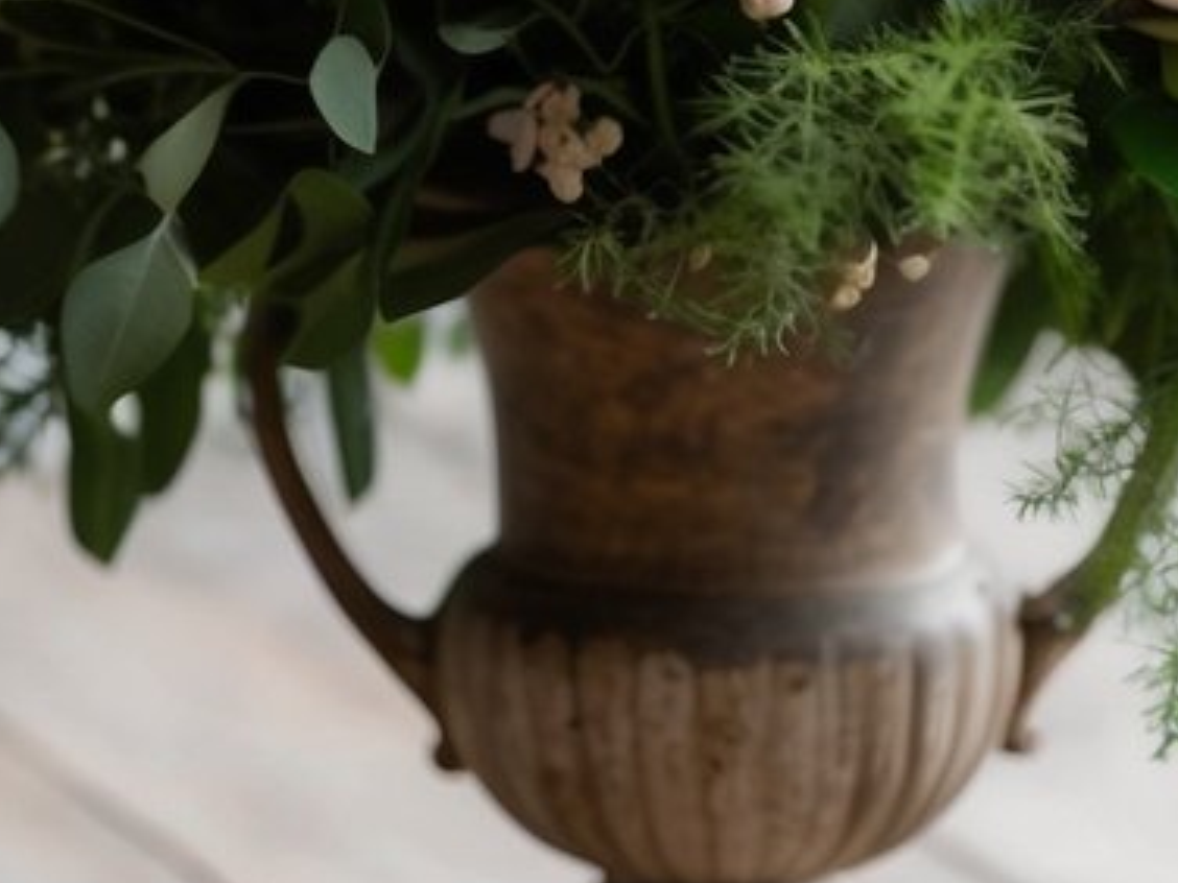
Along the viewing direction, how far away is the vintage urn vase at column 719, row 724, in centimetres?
146.8
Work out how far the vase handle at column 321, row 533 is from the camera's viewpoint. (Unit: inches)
59.9
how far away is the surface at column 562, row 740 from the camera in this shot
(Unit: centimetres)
148.0
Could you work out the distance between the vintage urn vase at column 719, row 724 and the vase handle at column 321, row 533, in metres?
0.118
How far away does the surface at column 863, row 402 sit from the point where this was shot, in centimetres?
147.5
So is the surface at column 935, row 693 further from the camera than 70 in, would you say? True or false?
false
